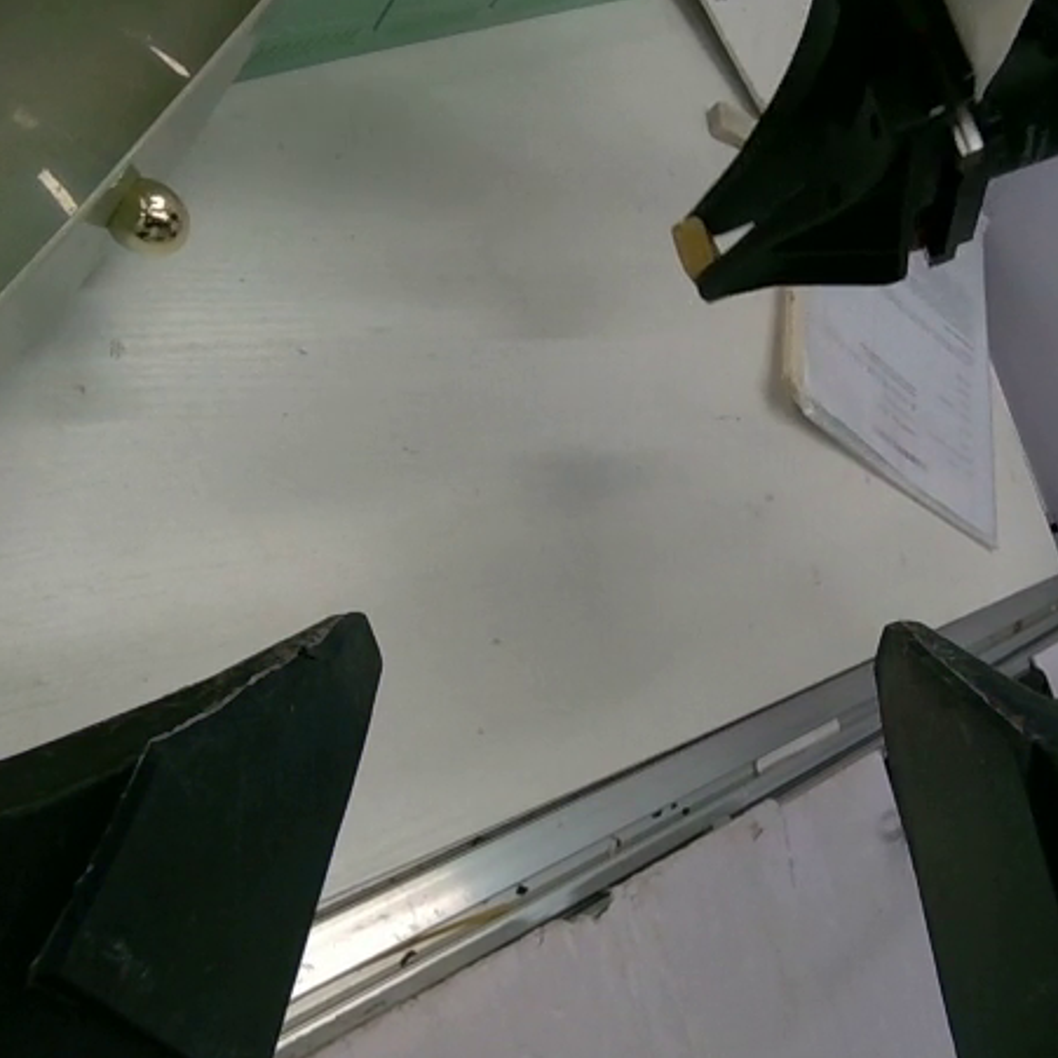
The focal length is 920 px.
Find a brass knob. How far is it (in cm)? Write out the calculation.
Position in the image: (148, 221)
Edge pixels: (136, 250), (169, 188)
Size in the image = sqrt((169 - 136)^2 + (250 - 188)^2) = 70 px
Physical size: about 2.1 cm
Depth = focal length * physical size / size in the image = 920 * 2.1 / 70 = 27.6 cm
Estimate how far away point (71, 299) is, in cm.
31.1
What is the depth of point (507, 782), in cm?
36.9
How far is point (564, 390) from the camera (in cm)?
44.6
